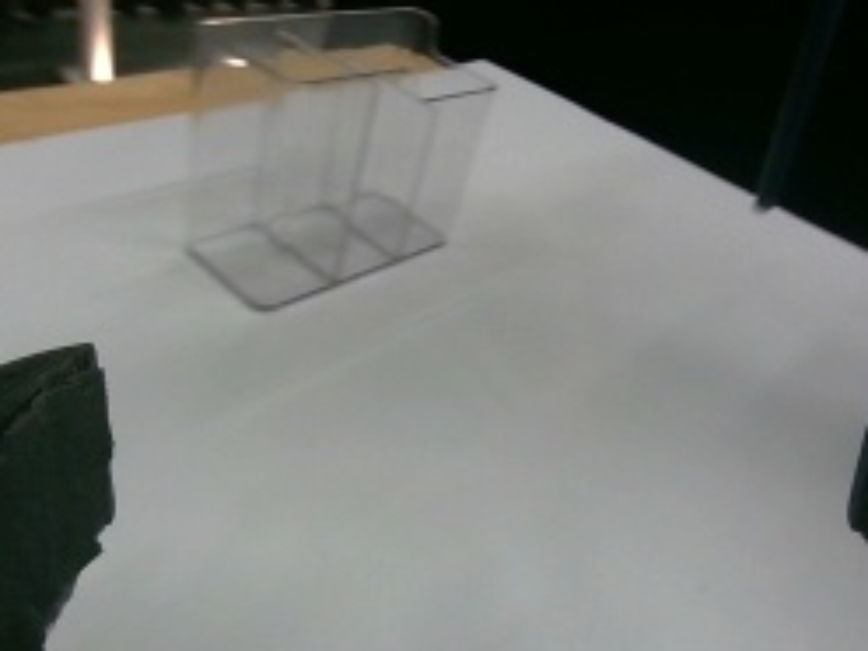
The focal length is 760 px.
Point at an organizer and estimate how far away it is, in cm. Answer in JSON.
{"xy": [341, 117], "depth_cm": 28.7}
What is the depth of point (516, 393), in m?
0.319
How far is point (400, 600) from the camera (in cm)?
23.2
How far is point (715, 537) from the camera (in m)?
0.282
